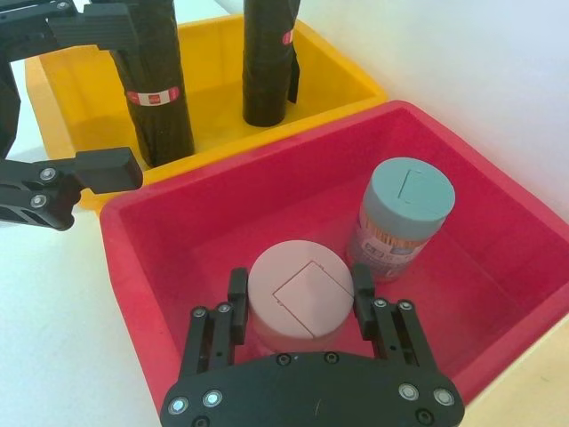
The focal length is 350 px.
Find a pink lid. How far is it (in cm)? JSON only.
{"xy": [300, 288], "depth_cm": 15.8}
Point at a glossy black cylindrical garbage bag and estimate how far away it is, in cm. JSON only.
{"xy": [271, 70], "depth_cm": 29.5}
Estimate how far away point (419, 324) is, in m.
0.141
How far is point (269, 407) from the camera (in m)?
0.096
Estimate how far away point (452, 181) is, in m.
0.251
